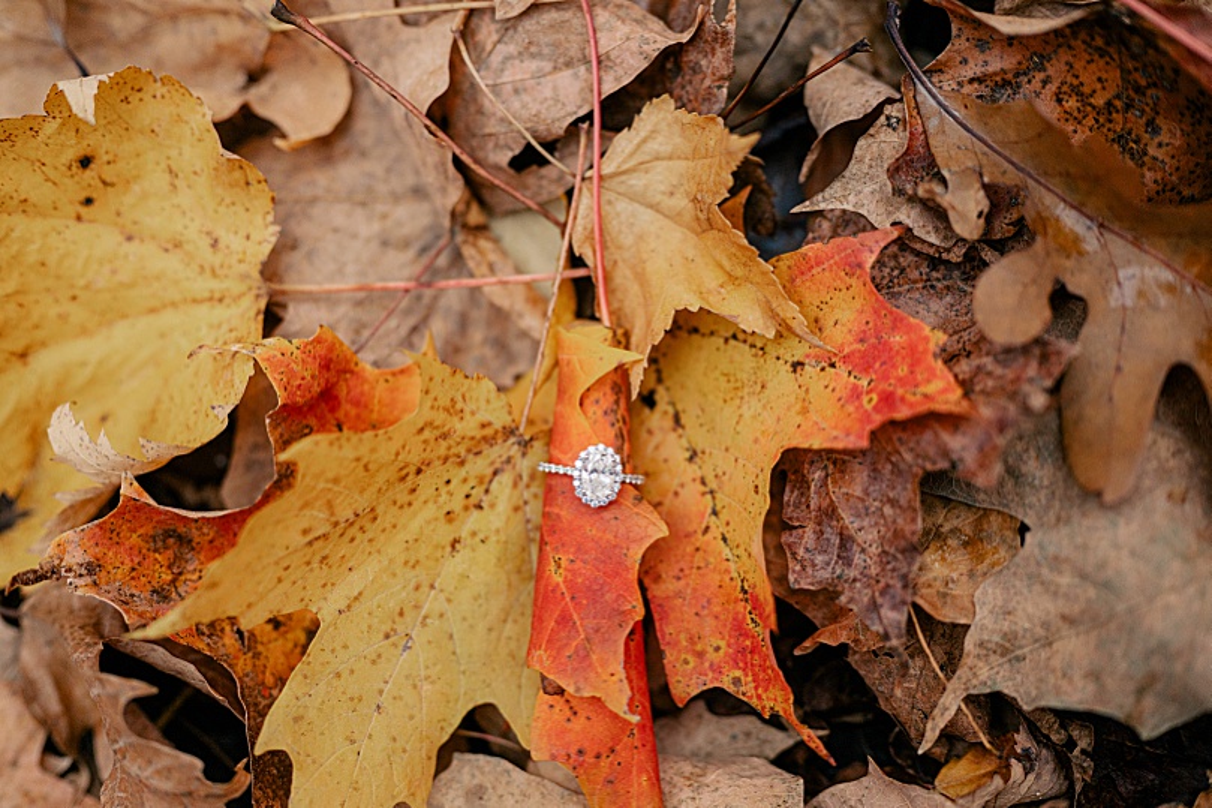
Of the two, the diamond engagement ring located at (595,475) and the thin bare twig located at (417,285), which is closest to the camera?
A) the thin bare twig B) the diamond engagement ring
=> B
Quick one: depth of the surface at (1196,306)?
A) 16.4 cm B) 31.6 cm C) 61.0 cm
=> A
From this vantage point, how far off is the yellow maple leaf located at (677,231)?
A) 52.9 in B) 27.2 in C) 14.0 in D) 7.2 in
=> D
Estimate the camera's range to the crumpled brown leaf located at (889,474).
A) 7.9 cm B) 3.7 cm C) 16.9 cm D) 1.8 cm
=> C
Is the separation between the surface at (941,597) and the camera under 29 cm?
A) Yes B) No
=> A
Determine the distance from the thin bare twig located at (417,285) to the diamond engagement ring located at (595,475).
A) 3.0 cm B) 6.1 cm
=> B
